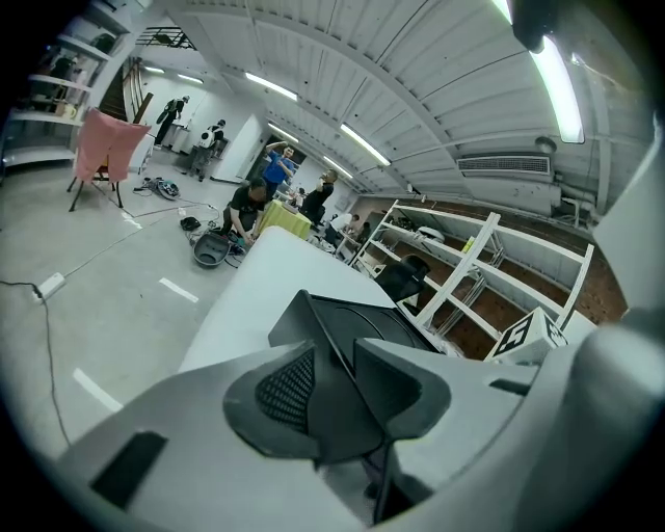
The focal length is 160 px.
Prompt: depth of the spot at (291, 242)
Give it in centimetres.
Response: 56cm.

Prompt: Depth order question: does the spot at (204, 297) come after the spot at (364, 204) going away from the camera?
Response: No.

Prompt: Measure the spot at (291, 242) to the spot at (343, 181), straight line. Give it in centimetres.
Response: I'd say 553cm.

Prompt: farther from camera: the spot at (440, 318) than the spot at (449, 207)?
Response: No.

